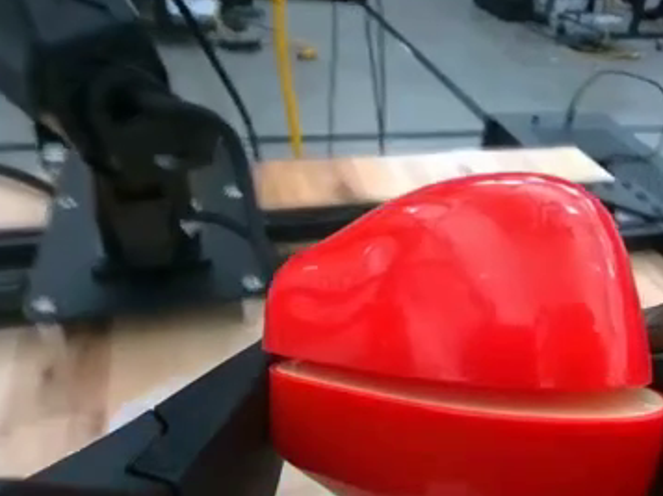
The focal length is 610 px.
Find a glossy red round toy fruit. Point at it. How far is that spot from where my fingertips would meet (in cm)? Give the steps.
Where the fingertips would meet: at (460, 357), depth ≈ 10.9 cm
Glossy red round toy fruit: at (467, 409), depth ≈ 7.6 cm
Forward = object depth − fingertip depth = 7.6 − 10.9 = -3.3 cm
Right of the fingertips ≈ -0.2 cm
Down from the fingertips ≈ 0.1 cm
Total distance = √(forward² + right² + down²) = √((-3.3)² + (-0.2)² + 0.1²) = 3.3 cm
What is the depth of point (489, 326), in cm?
8.0
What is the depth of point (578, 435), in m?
0.07
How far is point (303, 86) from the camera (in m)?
2.81
